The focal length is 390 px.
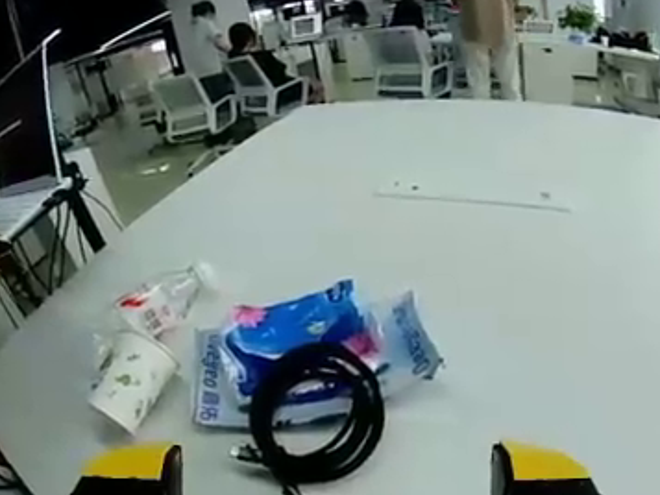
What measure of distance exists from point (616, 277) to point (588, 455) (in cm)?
21.4

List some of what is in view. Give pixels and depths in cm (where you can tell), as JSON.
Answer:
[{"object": "white oval table", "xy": [640, 268], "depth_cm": 33.5}, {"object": "cable", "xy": [317, 407]}, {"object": "packet", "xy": [307, 333], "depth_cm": 33.2}, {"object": "flat white strip", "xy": [474, 196], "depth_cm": 52.1}]

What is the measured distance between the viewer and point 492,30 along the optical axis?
6.794 ft

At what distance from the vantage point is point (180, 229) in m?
0.607

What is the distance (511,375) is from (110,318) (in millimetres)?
458

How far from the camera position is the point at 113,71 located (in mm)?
4587

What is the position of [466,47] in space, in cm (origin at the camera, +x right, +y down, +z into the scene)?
(89.8, -133.6, 223.0)

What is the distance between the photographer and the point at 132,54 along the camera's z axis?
4.589m

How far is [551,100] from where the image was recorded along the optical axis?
252.6 cm

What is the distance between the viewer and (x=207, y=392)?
30.0 cm

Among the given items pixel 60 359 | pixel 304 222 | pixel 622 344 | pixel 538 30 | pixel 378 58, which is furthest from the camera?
pixel 538 30

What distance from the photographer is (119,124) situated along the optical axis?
4627 mm

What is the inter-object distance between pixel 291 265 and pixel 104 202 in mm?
1877

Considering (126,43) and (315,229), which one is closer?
(315,229)

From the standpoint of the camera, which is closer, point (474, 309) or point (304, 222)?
point (474, 309)

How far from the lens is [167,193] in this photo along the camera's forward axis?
293.6 cm

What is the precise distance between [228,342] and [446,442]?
0.617ft

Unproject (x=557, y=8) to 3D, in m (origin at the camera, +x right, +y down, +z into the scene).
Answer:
(3.165, -3.419, 4.029)
